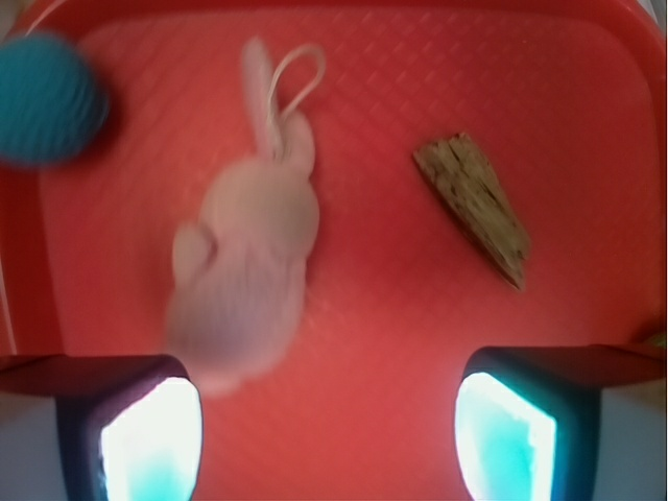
Q: Of pixel (457, 66) and pixel (264, 218), is the latter farther from the camera? Write 1 for yes and 0 for no.
A: 0
Q: Work out how far pixel (444, 400) is from the camera's viewpoint.
A: 143 mm
Q: How far is pixel (629, 34) from where the picture was taken?
A: 136 mm
Q: Pixel (308, 333) — depth?
A: 135 mm
Q: What is the depth value of pixel (399, 132)?
A: 132 mm
Q: Could you estimate how far pixel (623, 317) is from the camera?
A: 149 mm
Q: How far does pixel (629, 34) sit from pixel (264, 218)?
A: 189 mm
